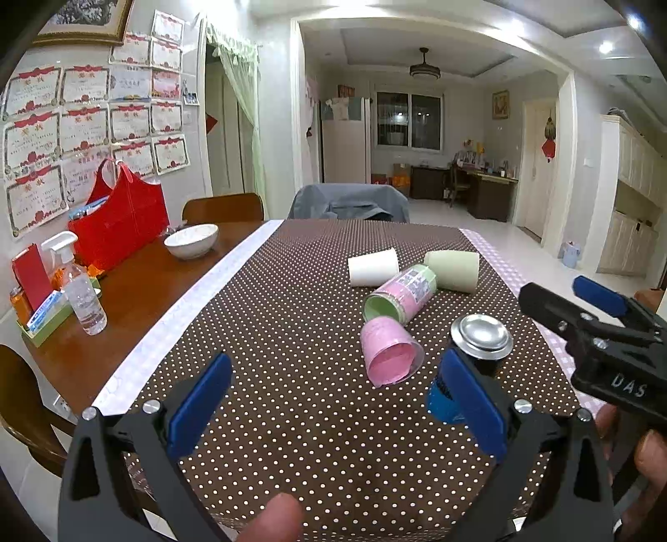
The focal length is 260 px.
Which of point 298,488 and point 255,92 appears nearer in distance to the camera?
point 298,488

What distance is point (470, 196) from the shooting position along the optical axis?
12.054ft

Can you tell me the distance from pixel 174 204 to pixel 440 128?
16.041ft

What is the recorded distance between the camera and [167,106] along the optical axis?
91.8 centimetres

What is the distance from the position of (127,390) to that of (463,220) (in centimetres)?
391.7

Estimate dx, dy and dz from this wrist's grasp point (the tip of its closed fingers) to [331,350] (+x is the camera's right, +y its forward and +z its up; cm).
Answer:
(-0.5, 21.3, -6.2)

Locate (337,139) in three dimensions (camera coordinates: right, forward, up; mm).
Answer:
(39, 3455, 2115)

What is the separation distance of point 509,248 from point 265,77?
10.493 ft

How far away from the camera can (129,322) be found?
1.247 feet

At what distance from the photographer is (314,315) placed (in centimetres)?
41.3

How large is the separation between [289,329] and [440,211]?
3.975 metres

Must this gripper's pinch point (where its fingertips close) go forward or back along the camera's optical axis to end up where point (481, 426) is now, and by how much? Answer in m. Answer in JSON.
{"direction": "back", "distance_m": 0.062}

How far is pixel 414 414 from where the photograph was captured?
247mm

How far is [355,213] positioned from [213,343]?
846 mm

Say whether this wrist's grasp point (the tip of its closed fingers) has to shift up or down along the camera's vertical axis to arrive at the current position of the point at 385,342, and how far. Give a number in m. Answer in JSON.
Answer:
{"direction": "down", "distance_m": 0.034}

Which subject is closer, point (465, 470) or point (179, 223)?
point (465, 470)

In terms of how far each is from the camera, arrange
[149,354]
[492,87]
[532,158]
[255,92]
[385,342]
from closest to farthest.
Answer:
[385,342] < [149,354] < [255,92] < [532,158] < [492,87]

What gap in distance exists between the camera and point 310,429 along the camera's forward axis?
0.768ft

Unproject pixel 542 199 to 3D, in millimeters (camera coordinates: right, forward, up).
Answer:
(3048, 2712, 1177)

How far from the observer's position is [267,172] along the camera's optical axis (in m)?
2.305

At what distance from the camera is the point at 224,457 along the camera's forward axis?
197mm

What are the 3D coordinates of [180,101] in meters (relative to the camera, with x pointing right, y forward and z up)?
(-0.888, 1.005, 1.023)

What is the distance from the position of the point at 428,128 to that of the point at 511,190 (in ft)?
6.820

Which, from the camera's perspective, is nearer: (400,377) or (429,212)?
(400,377)

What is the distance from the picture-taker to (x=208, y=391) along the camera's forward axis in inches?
3.33

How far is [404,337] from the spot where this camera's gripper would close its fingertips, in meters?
0.168

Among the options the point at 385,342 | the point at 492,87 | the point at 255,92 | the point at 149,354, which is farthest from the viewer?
the point at 492,87
